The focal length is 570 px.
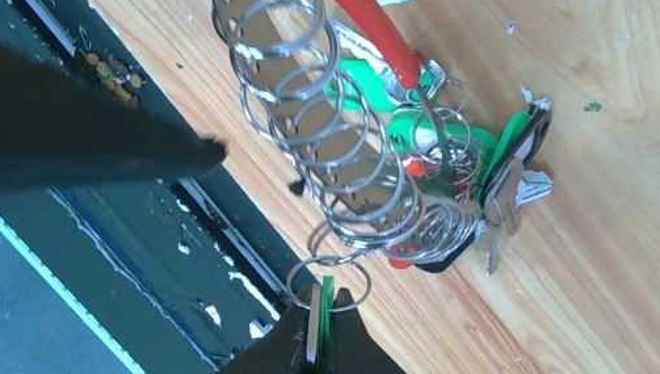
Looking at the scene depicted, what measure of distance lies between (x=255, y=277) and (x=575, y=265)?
0.547 feet

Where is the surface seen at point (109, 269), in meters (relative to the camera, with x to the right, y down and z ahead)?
(-0.131, 0.050, 0.339)

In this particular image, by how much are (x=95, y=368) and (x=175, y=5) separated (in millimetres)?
256

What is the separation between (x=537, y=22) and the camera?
0.700 ft

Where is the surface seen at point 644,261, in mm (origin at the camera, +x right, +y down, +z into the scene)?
(134, 32, 232)

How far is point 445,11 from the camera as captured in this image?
0.223m

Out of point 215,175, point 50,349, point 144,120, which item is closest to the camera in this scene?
point 144,120

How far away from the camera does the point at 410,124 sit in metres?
0.237

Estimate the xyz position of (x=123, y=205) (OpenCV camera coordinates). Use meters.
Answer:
(-0.115, 0.011, 0.320)

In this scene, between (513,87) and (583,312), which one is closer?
(513,87)

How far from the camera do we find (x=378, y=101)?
0.792ft

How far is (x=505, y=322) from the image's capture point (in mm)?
266

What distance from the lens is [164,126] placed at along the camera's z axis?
0.447ft

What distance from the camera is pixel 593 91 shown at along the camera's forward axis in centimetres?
21.5

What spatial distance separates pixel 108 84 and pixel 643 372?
30.1cm

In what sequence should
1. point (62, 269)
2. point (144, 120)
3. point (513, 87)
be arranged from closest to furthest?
point (144, 120) → point (513, 87) → point (62, 269)

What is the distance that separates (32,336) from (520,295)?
331mm

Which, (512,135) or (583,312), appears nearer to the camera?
(512,135)

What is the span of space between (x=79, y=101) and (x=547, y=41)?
166 millimetres

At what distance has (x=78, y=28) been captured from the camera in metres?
0.296

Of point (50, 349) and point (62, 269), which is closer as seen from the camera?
point (62, 269)

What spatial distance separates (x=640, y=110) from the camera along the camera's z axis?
0.694ft

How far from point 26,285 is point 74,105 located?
0.292m
